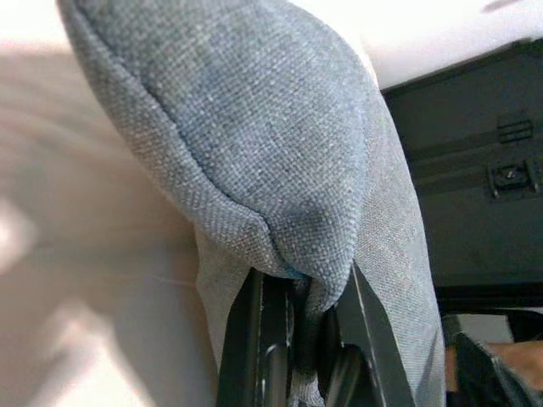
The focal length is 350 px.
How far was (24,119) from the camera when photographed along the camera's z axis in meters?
0.129

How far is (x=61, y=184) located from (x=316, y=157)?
4.55 inches

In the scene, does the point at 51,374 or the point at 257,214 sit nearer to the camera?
the point at 257,214

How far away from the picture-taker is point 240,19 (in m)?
0.061

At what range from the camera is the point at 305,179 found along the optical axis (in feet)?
0.209

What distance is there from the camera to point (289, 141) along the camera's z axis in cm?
6.3

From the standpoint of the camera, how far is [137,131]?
2.23 inches

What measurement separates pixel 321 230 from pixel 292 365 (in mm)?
29

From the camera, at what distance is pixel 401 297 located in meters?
0.128

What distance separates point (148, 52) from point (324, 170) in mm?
36

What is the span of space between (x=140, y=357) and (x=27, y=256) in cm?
6.2

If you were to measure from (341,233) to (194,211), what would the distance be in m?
0.028

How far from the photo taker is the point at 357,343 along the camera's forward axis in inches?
2.54

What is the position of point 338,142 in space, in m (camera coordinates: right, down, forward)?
(0.013, -0.012, 0.067)

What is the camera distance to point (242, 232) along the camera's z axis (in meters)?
0.062

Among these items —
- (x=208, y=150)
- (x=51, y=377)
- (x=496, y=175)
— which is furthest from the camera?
(x=496, y=175)

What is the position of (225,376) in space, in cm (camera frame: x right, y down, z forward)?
(-0.8, 3.0, 6.0)

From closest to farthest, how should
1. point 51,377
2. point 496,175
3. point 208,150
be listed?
1. point 208,150
2. point 51,377
3. point 496,175

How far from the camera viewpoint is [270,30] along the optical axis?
63 mm

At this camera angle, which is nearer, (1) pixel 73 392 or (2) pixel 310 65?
(2) pixel 310 65

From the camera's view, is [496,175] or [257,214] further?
[496,175]

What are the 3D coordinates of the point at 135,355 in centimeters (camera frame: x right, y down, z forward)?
(-5.9, 6.5, 14.6)

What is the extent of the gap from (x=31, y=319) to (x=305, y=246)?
0.110m
